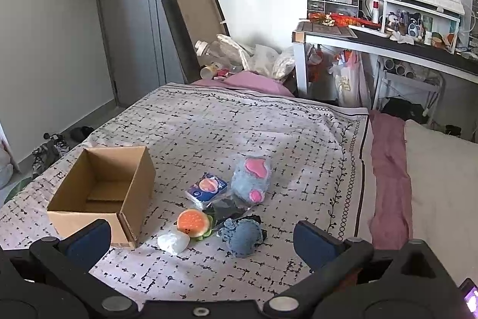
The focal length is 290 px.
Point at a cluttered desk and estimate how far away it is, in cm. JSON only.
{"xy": [403, 39], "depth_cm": 74.2}
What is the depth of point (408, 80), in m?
0.899
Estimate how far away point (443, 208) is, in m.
0.453
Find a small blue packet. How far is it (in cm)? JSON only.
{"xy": [206, 190], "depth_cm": 55.5}
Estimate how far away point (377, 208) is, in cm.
47.9
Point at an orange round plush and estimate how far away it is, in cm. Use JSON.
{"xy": [192, 223], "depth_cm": 47.3}
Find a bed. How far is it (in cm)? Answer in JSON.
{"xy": [269, 131], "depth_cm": 74.8}
